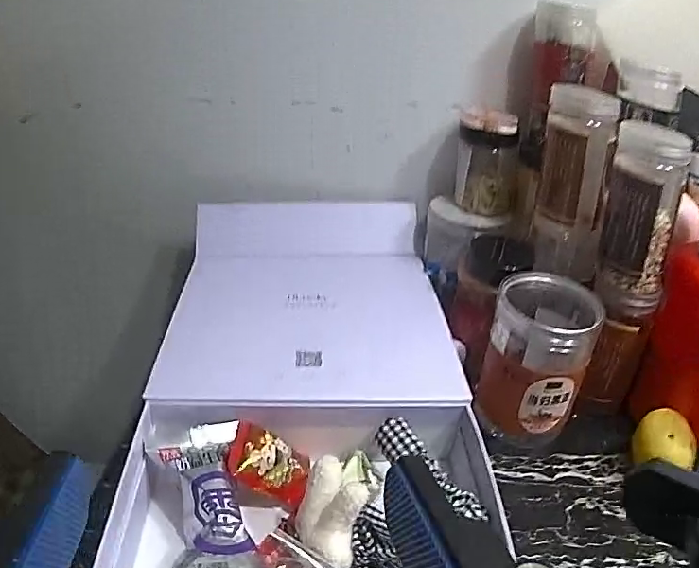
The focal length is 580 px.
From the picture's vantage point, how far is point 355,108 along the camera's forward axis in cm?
55.3

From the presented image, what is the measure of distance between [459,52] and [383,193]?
16.5 cm

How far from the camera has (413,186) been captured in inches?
23.20

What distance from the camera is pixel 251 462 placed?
1.128 feet

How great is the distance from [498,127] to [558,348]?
0.709 feet

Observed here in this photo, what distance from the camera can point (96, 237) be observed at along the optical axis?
24.99 inches

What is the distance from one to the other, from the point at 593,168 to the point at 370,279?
0.733 feet

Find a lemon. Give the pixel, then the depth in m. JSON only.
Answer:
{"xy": [664, 437], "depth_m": 0.380}

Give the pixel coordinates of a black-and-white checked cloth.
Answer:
(375, 541)

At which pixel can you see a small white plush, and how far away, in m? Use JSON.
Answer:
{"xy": [333, 504], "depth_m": 0.301}

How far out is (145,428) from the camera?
35.9cm

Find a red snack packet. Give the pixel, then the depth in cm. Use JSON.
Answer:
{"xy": [269, 466], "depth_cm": 35.0}

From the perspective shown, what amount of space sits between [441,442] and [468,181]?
25.1 centimetres

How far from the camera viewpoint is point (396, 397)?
38.6 cm

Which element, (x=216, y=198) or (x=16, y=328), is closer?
(x=216, y=198)

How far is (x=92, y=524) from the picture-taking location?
0.34m

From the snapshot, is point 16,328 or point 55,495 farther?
point 16,328

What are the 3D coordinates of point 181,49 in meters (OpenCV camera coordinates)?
(-0.158, -0.235, 0.526)

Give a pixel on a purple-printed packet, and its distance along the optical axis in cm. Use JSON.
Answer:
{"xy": [212, 518], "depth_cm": 30.3}

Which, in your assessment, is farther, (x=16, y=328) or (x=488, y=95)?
(x=16, y=328)

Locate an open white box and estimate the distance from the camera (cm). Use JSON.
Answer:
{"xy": [481, 485], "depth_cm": 34.5}

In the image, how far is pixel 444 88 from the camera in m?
0.54

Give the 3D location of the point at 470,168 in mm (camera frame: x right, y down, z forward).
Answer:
(116, -106, 530)
